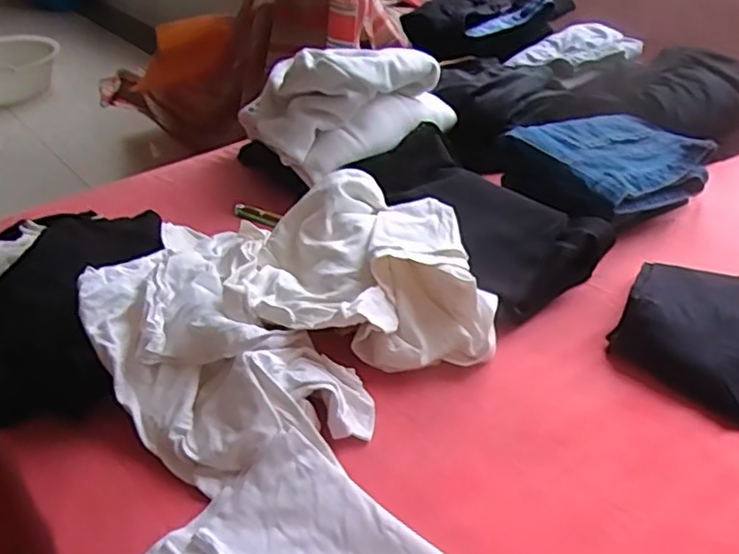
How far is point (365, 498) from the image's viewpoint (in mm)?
592

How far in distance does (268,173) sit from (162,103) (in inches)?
58.22

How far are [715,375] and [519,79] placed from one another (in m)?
0.588

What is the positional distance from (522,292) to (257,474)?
1.193 feet

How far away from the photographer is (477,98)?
3.434 ft

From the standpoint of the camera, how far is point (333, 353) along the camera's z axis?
2.408 ft

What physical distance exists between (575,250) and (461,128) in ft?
1.150

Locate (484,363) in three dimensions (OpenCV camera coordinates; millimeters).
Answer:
(127, 95, 721)

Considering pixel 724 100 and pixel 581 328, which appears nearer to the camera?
pixel 581 328

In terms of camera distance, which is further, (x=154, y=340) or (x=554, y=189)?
(x=554, y=189)

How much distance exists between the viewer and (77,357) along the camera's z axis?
860 millimetres

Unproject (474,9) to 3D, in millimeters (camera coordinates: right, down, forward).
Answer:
(202, -514, 1256)

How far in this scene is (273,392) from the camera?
64.0cm

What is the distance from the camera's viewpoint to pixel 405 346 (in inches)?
27.97

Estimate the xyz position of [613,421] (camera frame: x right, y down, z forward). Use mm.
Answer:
(243, 144, 650)

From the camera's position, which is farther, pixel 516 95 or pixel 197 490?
pixel 516 95

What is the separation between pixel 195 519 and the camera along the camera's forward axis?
23.12 inches

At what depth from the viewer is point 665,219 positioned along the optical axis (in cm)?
93.8

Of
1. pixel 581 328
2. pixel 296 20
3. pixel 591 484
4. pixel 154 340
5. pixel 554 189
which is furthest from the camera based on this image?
pixel 296 20

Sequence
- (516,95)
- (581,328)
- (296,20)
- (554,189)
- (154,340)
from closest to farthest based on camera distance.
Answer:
(154,340)
(581,328)
(554,189)
(516,95)
(296,20)

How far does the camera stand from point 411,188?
92.2 cm

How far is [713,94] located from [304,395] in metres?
0.828

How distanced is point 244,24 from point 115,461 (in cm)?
150.6
